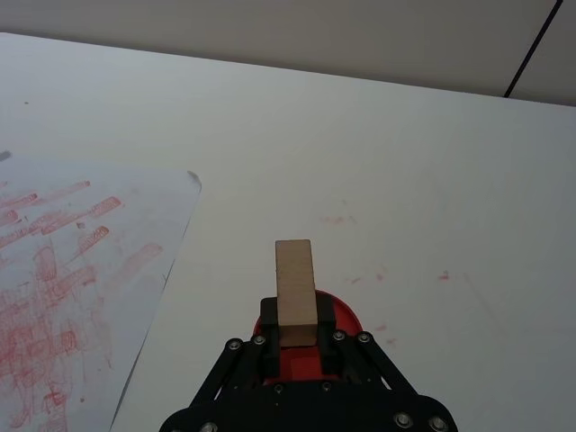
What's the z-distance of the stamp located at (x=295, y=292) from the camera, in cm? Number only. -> 16.2
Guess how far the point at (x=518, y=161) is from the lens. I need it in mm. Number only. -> 284
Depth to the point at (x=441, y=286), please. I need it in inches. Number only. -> 8.9
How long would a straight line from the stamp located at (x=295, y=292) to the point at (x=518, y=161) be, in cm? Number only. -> 23.4
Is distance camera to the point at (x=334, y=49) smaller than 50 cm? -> yes
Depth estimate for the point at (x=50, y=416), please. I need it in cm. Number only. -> 18.4
